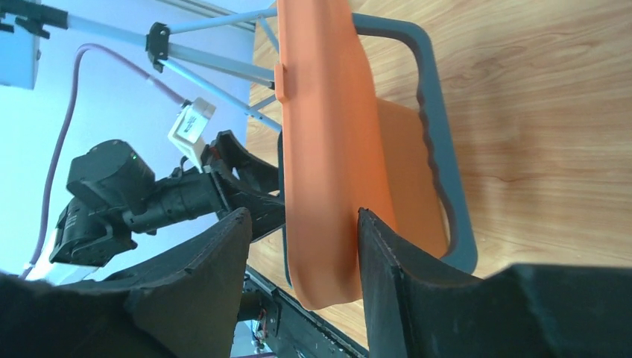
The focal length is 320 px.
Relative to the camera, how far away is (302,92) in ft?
0.502

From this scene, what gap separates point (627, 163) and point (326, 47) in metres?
0.250

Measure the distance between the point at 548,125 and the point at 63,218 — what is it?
0.533 m

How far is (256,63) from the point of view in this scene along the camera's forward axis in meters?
0.936

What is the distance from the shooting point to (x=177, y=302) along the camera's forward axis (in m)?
0.071

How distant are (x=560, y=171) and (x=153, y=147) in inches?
35.89

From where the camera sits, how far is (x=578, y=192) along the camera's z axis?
26.2 centimetres

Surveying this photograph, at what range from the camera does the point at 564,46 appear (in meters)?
0.278

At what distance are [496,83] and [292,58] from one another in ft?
0.861

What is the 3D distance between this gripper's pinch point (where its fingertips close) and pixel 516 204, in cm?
25.1

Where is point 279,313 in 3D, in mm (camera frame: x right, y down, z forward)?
(-71, 289, 676)

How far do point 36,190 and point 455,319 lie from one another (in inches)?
39.29

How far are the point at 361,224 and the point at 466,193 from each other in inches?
10.46

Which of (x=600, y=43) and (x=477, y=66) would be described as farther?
(x=477, y=66)

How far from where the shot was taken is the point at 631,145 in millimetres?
237

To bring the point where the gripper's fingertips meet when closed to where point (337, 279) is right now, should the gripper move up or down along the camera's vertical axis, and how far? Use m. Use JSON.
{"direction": "down", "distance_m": 0.024}

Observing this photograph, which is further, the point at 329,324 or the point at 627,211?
the point at 329,324

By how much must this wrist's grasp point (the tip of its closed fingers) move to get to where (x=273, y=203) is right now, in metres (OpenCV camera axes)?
(-0.038, 0.012, 0.213)

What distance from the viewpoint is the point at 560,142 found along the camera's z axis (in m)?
0.274

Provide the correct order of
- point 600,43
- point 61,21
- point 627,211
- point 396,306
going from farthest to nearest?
point 61,21
point 600,43
point 627,211
point 396,306

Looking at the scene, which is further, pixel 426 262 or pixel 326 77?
pixel 326 77

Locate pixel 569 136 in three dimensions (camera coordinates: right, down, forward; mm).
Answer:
(219, -35, 269)

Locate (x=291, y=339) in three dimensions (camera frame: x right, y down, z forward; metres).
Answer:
(-0.042, 0.321, 0.629)

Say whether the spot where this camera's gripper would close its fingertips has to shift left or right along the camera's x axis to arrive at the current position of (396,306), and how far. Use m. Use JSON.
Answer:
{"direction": "right", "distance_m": 0.023}

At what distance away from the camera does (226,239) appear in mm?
107

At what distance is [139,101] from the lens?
0.872m

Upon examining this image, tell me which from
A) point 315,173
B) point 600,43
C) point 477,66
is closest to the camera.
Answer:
point 315,173
